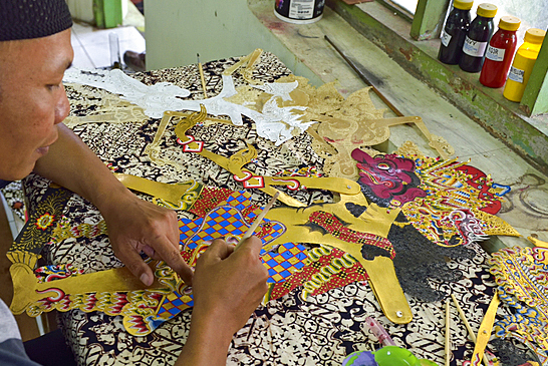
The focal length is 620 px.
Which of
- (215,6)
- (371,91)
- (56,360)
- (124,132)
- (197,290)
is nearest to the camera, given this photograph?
(197,290)

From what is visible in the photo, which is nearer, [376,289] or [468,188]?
[376,289]

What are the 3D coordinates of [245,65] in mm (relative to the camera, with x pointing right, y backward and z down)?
(-84, -1773, -330)

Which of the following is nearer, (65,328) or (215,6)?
(65,328)

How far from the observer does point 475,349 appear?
38.9 inches

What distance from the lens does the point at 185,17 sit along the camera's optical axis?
104 inches

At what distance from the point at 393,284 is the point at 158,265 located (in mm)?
412

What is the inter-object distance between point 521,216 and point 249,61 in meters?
0.86

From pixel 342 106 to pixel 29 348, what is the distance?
0.93 metres

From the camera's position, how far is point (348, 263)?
1.13m

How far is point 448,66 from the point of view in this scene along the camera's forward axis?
166 centimetres

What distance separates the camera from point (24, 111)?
736 mm

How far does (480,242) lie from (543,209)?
190mm

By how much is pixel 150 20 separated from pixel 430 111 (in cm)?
186

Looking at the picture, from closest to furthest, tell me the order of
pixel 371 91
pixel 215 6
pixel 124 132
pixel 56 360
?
pixel 56 360 < pixel 124 132 < pixel 371 91 < pixel 215 6

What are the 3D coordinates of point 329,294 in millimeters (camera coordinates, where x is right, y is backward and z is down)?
(93, -1059, 190)

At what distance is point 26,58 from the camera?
71 centimetres

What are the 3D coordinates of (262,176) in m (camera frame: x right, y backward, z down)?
(-0.03, -1.32, -0.01)

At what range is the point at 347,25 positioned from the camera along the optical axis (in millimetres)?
1995

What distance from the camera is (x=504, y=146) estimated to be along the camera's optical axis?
1516mm

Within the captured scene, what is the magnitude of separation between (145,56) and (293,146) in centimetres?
231

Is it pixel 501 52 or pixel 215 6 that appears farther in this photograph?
pixel 215 6

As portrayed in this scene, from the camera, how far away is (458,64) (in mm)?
1656
